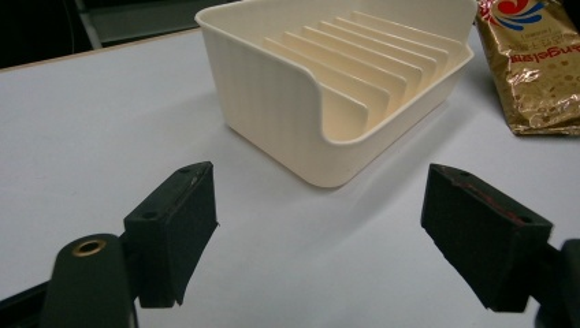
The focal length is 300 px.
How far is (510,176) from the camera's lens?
0.234 metres

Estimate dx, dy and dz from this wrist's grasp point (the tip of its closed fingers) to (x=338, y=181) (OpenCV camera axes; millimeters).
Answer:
(25, 4, 97)

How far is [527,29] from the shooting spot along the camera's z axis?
0.293 metres

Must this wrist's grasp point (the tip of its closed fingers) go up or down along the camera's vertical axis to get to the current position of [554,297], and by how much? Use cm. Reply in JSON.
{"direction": "down", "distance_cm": 2.0}

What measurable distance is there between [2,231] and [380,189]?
250 mm

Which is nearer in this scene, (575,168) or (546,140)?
(575,168)

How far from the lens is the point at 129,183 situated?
0.217m

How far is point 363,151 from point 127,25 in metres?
1.684

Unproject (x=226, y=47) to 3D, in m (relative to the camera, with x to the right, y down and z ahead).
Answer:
(-0.042, -0.077, 0.194)

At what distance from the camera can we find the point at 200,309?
6.01 inches

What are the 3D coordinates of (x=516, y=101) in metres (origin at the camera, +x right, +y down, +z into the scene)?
(0.220, -0.061, 0.287)

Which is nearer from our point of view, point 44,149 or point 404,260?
point 404,260

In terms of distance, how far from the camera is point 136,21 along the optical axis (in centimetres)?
148.6

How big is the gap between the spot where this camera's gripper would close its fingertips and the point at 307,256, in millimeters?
79

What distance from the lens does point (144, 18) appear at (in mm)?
1499

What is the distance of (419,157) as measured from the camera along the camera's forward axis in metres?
0.246

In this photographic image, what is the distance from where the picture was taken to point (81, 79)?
0.324 metres

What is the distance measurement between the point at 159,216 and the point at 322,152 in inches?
5.16

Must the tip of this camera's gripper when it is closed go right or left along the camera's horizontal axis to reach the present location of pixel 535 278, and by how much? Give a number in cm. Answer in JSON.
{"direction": "right", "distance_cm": 4.5}

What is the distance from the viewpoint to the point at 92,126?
265 millimetres

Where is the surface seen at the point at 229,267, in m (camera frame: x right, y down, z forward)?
(-0.035, 0.059, 0.170)

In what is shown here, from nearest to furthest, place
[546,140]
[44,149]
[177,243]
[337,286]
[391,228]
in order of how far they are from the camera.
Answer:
1. [177,243]
2. [337,286]
3. [391,228]
4. [44,149]
5. [546,140]

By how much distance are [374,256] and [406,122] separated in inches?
4.72

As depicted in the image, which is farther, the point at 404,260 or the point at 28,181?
the point at 28,181

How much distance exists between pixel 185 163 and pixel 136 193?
0.137ft

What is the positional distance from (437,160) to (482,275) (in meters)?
0.188

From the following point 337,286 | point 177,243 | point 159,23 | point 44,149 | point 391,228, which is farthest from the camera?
point 159,23
